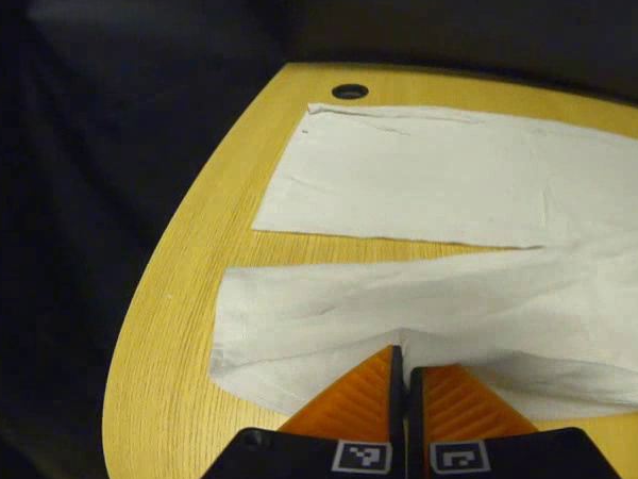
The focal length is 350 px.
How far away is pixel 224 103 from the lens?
56.5 cm

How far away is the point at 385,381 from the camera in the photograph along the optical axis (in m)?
0.11

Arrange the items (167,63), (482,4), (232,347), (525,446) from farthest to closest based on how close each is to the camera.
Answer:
(167,63) → (482,4) → (232,347) → (525,446)

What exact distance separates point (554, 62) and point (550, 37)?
0.04 m

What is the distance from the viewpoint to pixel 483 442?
65 mm

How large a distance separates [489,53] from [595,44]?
0.538 feet

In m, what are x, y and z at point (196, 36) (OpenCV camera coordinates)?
(-0.234, -0.364, 0.451)

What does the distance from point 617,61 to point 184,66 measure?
27.21 inches

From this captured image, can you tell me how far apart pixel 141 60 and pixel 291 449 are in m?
0.60

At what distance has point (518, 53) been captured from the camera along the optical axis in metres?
0.34

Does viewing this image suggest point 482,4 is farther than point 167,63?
No

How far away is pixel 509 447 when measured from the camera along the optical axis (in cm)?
6.0

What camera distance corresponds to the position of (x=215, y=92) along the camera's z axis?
21.40 inches

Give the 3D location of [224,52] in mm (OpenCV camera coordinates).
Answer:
(-184, -346, 487)

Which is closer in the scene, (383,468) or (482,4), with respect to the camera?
(383,468)

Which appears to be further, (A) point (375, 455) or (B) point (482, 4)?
(B) point (482, 4)

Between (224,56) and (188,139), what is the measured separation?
188 mm

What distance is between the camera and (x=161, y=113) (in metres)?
0.53

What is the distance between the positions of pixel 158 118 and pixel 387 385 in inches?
24.16

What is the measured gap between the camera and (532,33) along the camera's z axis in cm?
30.3

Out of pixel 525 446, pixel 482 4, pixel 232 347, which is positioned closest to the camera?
pixel 525 446

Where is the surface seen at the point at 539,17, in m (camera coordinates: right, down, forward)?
(0.261, -0.326, 0.277)

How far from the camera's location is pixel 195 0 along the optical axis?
398 mm
